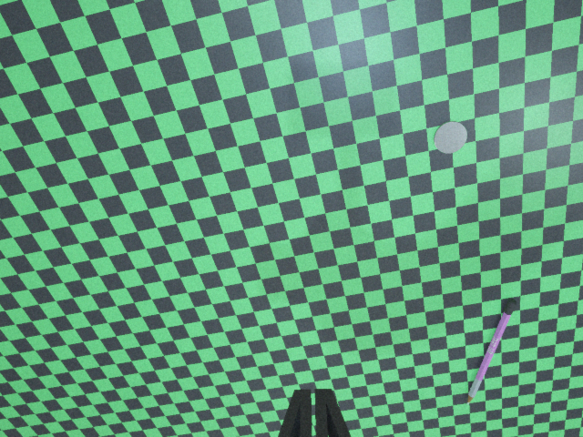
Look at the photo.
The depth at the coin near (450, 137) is 12 in.
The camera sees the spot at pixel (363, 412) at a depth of 18 in.
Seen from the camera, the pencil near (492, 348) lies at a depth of 15 in.
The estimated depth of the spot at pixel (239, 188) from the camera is 13 in.
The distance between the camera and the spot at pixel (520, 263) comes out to 14 in.
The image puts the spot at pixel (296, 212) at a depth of 13 in.
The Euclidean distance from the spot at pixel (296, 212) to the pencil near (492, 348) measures 10 in.
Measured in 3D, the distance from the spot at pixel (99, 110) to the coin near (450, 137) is 10 in.
